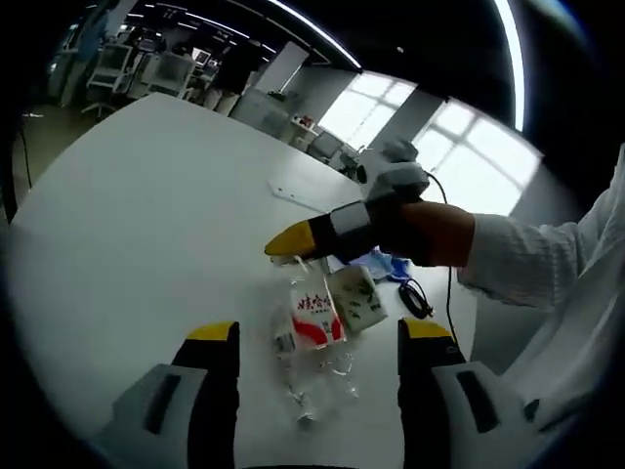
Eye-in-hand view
Measure the straight-line distance from point (449, 151) to the white table seen at (146, 225). Answer in m. Answer in JSON.
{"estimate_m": 3.08}
Where along the depth axis is the white table seen at (146, 225), counting from the camera in m? Answer in JSON.
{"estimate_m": 0.17}
From where this photo was taken, how far away is point (470, 126) in m? Answer in JSON.
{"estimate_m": 2.02}
